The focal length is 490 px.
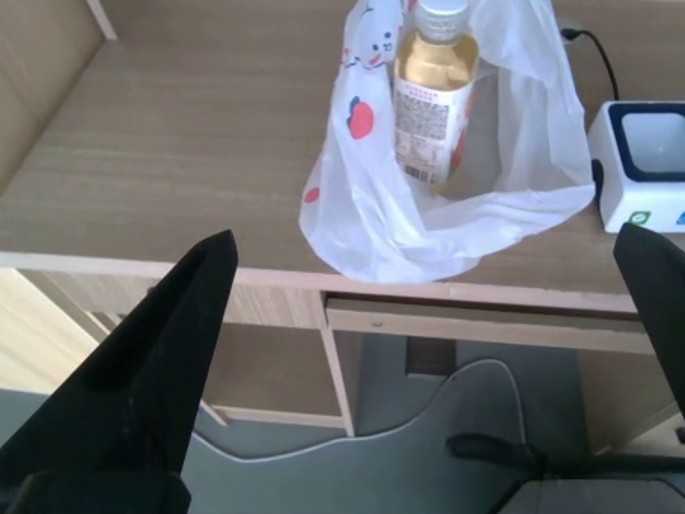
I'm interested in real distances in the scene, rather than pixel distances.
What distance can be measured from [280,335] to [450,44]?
768 millimetres

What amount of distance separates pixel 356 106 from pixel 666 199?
0.271 meters

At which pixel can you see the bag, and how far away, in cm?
[393,211], 33.9 cm

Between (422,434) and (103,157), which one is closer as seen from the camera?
(103,157)

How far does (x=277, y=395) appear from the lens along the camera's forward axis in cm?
96.1

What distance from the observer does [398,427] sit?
1016 millimetres

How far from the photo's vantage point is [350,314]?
521 millimetres

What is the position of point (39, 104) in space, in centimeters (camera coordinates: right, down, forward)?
(-32.5, -16.4, 56.8)

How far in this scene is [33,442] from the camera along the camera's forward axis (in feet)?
0.243

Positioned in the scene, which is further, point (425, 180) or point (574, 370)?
point (574, 370)

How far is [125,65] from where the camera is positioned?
0.613 meters

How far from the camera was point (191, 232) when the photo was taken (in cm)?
46.1

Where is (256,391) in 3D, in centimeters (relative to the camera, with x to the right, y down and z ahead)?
(-16.2, 25.6, 96.7)

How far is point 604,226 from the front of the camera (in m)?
0.444

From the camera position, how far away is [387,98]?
337 mm

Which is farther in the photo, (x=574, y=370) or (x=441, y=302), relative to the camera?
(x=574, y=370)

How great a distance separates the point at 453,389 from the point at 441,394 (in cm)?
2.8

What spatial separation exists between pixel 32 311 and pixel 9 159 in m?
0.222
